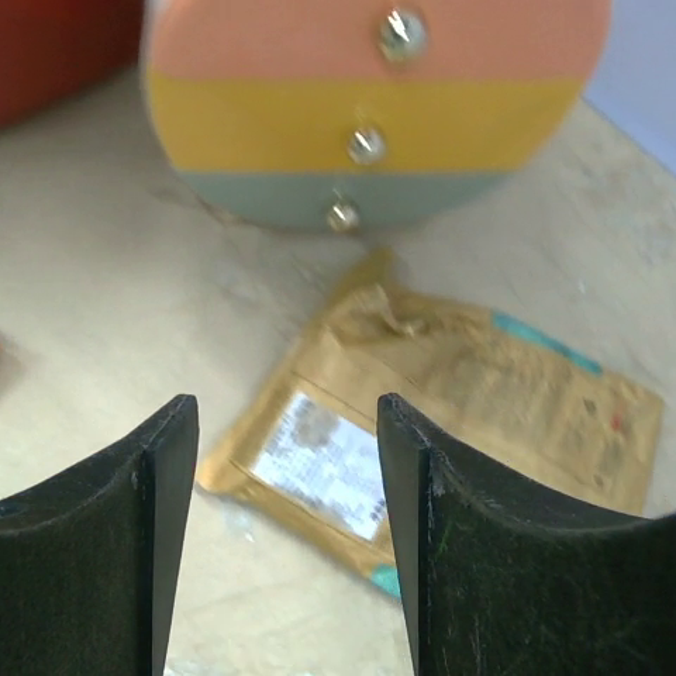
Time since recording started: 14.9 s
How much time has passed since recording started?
14.9 seconds have passed since recording started.
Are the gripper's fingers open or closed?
Open
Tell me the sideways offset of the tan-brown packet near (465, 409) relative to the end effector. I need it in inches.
Right 4.8 in
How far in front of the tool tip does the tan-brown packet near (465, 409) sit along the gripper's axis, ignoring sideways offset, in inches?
~4.8 in
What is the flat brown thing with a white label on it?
A packet
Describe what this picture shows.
Two dark gripper fingers reach over a pale surface toward a brown packet with a white label, with a rounded, striped object with shiny metal knobs behind it.
